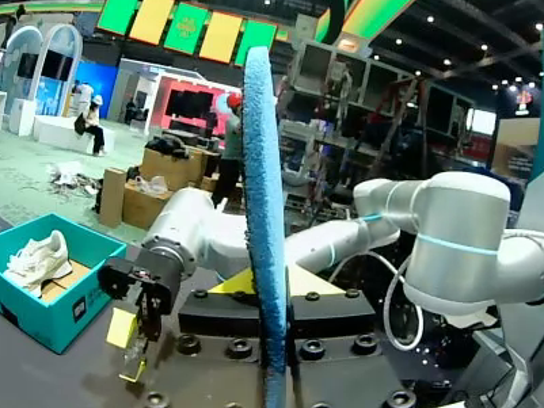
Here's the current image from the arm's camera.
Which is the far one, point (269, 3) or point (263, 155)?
Point (269, 3)
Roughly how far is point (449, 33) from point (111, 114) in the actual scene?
28.2 ft
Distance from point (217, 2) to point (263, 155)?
26.4 ft
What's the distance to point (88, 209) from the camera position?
9.0 ft
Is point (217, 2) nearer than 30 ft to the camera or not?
Yep
